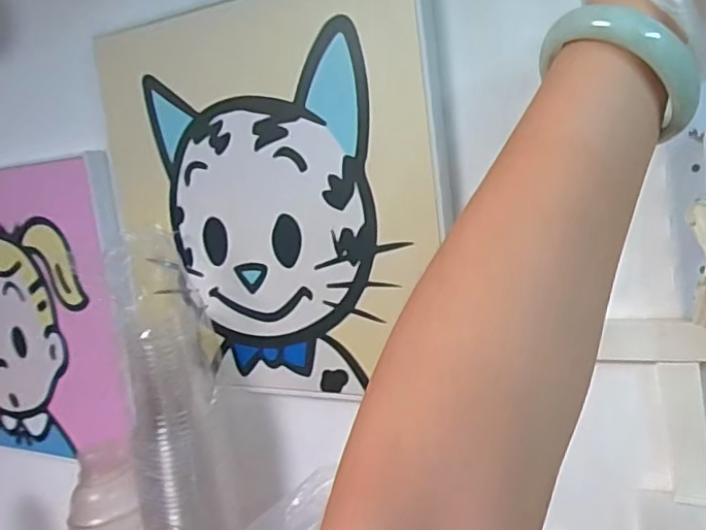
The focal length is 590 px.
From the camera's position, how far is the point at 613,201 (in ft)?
0.650

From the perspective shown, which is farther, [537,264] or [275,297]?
[275,297]

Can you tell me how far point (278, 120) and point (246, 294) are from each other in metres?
0.181

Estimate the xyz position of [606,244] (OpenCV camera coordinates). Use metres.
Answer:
(0.089, -0.007, 0.199)

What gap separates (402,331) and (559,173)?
2.97 inches

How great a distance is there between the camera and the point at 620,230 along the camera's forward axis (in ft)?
0.675

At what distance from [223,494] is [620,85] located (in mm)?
590

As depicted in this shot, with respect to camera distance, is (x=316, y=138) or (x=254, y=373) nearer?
(x=316, y=138)

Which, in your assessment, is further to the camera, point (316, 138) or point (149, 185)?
point (149, 185)

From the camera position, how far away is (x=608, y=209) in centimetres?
19.7

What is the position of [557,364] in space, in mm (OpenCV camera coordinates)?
(67, 33, 190)

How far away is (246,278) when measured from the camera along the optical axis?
0.612m

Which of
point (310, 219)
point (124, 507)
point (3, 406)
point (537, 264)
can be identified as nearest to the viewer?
point (537, 264)

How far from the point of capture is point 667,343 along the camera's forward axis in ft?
1.426

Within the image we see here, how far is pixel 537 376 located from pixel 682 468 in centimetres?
35.0

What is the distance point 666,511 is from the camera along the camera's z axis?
456mm

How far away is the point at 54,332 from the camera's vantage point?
2.616ft

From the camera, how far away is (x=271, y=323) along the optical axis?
61.6 centimetres

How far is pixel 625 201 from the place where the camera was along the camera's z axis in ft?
0.668

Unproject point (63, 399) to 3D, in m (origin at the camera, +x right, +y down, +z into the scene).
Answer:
(-0.376, 0.175, 0.825)

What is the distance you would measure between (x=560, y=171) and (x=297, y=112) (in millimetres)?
387

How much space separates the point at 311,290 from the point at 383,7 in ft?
0.872

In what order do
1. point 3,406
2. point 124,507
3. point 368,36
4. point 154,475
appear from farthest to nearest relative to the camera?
point 3,406 > point 124,507 > point 154,475 > point 368,36
